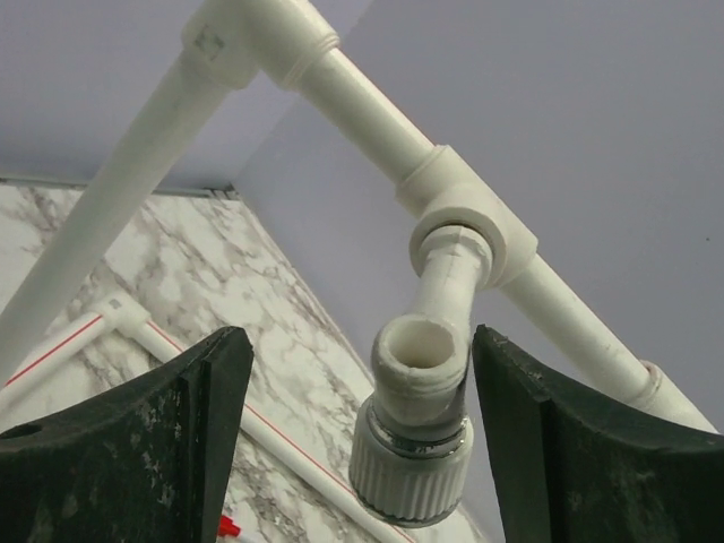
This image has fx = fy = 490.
far object the point at (446,429) vs the point at (619,26): The point at (619,26)
camera depth of the point at (315,48): 195 mm
the point at (424,32) depth (from camera): 714 mm
nearest pick (the point at (640,155), the point at (399,370)): The point at (399,370)
the point at (640,155) to the point at (399,370) straight line: 606 mm
the point at (315,48) to the point at (537,39) straight line: 554 mm
sensor-to-point at (537,39) distance: 638 mm
